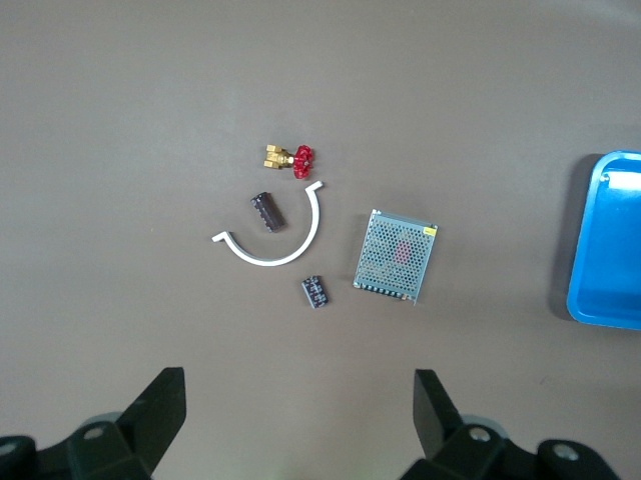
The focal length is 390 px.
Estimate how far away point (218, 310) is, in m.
0.668
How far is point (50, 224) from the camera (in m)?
0.669
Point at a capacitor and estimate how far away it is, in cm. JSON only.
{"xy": [266, 211], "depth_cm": 61.3}
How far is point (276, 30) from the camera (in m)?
0.599
